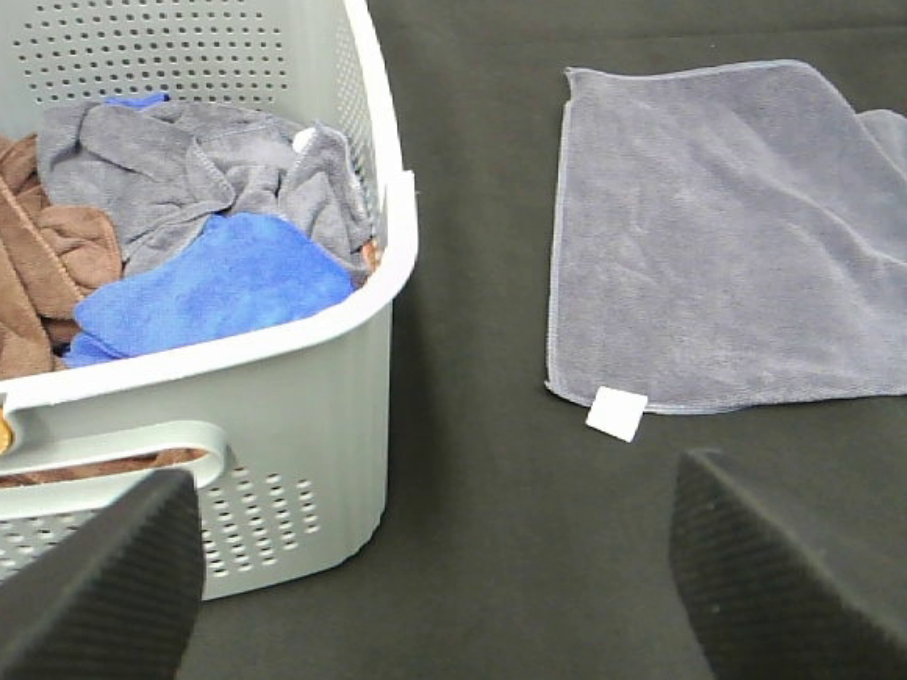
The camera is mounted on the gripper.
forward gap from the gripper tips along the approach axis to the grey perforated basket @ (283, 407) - 12.1 centimeters
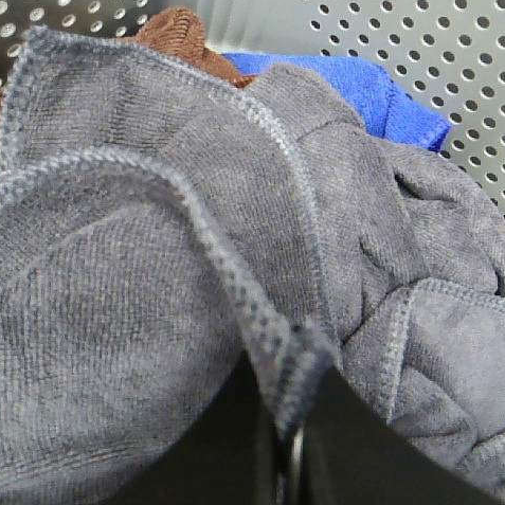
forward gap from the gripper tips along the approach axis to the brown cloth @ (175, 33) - 9.3 centimeters
